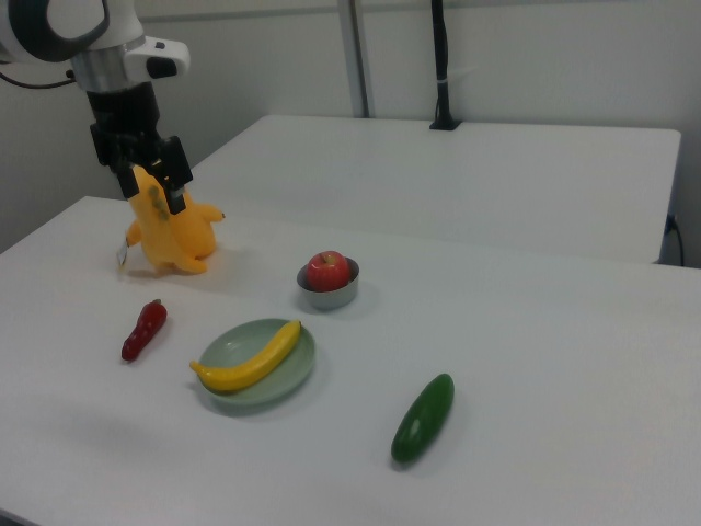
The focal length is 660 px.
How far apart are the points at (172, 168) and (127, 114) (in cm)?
7.9
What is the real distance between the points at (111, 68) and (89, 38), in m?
0.058
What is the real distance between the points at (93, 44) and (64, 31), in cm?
7.5
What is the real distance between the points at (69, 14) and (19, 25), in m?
0.048
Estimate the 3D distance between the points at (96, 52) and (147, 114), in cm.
9.1
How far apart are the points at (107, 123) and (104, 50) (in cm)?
8.9
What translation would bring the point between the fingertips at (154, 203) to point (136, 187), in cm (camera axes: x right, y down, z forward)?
-3.2, -2.3, 2.2
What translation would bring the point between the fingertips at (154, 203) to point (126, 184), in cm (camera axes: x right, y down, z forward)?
-4.0, -2.6, 0.7
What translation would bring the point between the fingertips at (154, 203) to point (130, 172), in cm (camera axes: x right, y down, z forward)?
-3.5, -4.2, 0.8
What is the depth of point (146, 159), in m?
0.816
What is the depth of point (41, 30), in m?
0.630
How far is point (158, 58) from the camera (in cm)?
75.1
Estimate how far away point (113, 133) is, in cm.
78.8
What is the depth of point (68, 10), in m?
0.645
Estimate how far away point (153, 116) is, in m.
0.801
